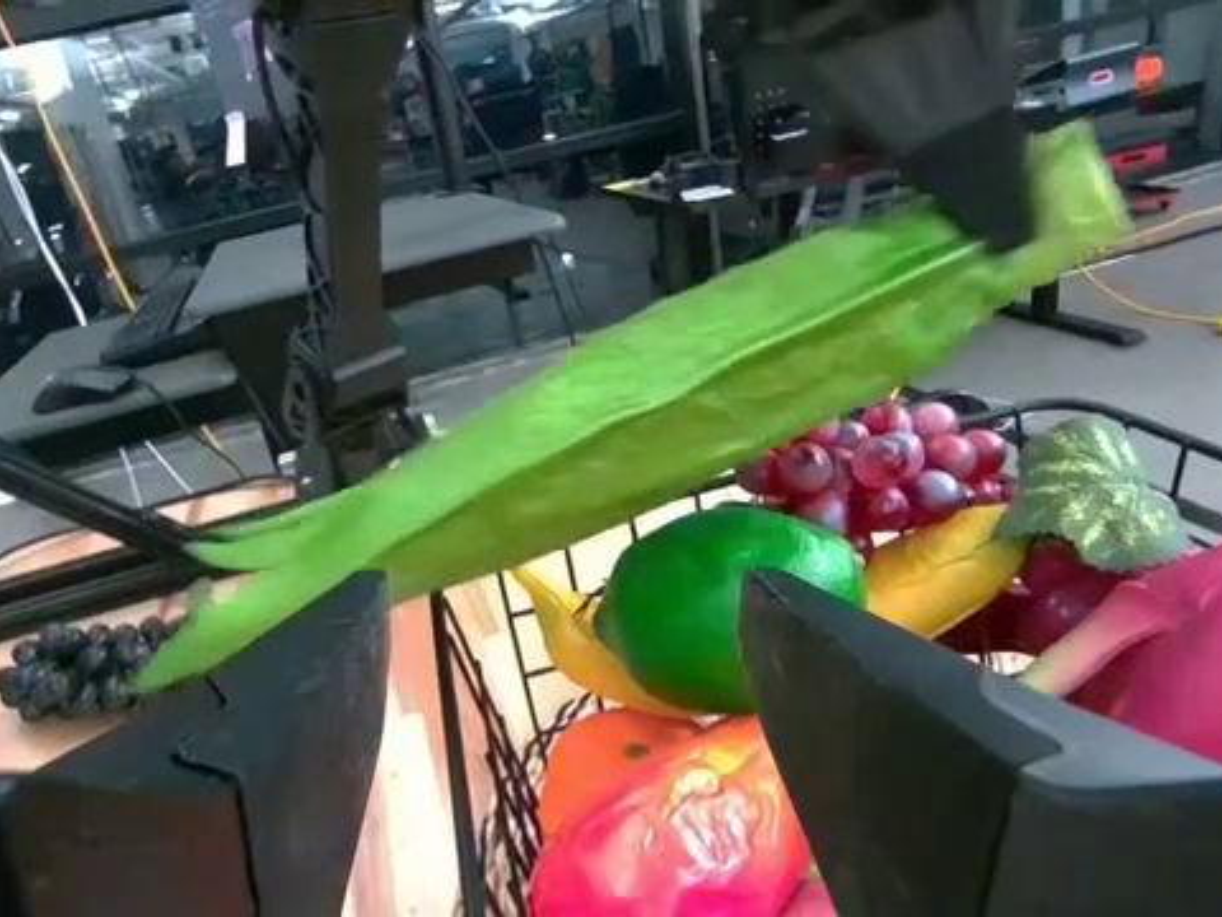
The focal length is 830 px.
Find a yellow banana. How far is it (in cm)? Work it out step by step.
Location: (945, 569)
Edge pixels: (924, 528), (967, 614)
Apparent span = sqrt((967 - 924)^2 + (614 - 528)^2) = 96 px
Actual span ≈ 3.2 cm
Distance = focal length * actual span / apparent span = 830 * 3.2 / 96 = 27.7 cm
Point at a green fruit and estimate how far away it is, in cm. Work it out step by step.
Location: (668, 615)
Edge pixels: (637, 681), (801, 521)
Apparent span = sqrt((801 - 637)^2 + (681 - 521)^2) = 229 px
Actual span ≈ 7.0 cm
Distance = focal length * actual span / apparent span = 830 * 7.0 / 229 = 25.4 cm
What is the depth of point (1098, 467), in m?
0.257
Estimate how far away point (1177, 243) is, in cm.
324.7
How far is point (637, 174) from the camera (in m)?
3.551
